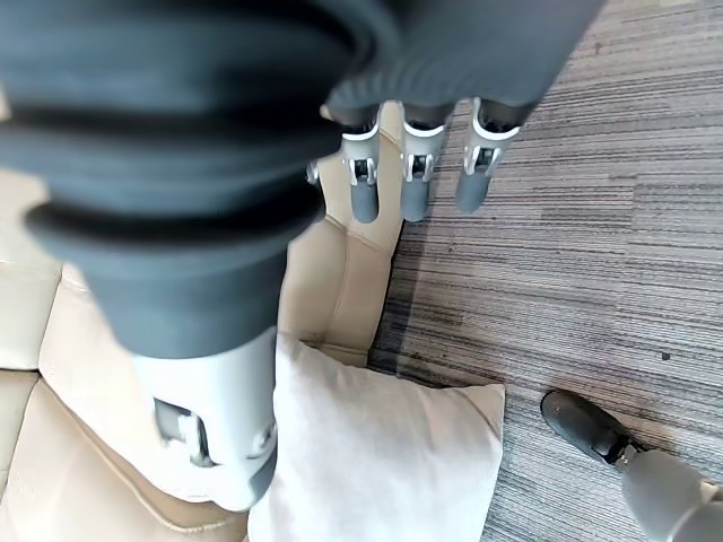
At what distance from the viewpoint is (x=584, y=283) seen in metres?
0.579

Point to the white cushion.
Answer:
(384, 463)

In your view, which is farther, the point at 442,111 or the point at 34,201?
the point at 34,201

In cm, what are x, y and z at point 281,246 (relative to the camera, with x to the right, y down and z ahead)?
(-1.2, -0.8, 6.8)

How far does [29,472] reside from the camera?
66.0 centimetres

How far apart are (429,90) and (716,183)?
27.08 inches

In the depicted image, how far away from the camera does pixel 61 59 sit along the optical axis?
4.1 centimetres

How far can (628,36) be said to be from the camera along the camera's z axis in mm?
598

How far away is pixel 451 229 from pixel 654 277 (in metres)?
0.326

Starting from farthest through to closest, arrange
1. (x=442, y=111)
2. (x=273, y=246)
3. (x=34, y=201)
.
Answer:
1. (x=34, y=201)
2. (x=442, y=111)
3. (x=273, y=246)

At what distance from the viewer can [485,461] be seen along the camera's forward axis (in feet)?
1.716

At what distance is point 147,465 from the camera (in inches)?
18.39

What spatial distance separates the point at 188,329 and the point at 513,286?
664 millimetres

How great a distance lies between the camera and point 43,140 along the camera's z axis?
0.048 m

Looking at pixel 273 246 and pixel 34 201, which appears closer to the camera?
pixel 273 246

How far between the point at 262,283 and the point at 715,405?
67.0 centimetres

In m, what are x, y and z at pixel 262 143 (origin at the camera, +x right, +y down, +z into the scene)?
(-0.012, -0.022, 0.052)

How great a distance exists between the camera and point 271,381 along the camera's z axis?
86 millimetres
